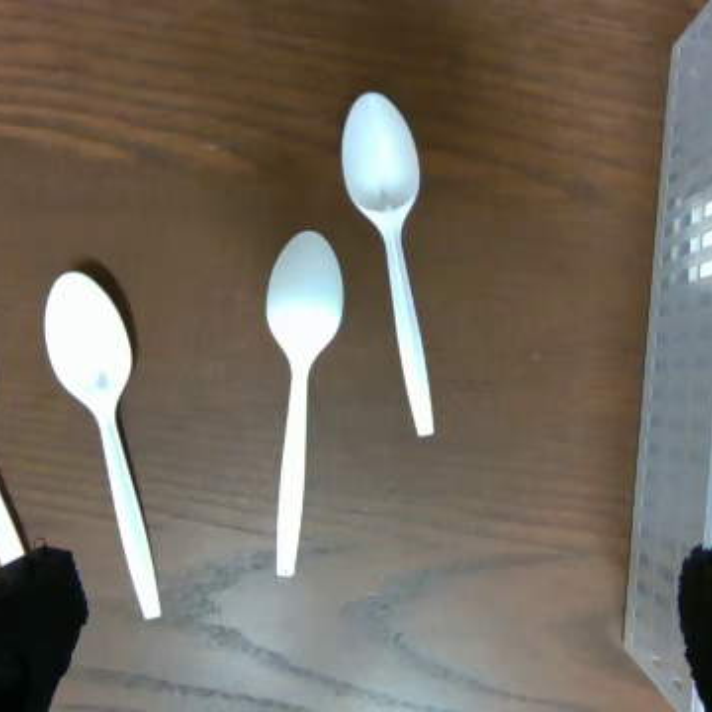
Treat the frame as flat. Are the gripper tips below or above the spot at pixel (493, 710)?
above

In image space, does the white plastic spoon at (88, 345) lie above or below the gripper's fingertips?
above

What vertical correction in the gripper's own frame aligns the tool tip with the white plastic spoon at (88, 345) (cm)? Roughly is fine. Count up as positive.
-6

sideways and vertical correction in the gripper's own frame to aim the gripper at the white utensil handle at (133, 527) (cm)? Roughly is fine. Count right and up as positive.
-11, -14

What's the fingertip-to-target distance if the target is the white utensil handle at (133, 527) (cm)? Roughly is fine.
25

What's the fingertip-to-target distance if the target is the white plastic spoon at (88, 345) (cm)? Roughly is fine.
25

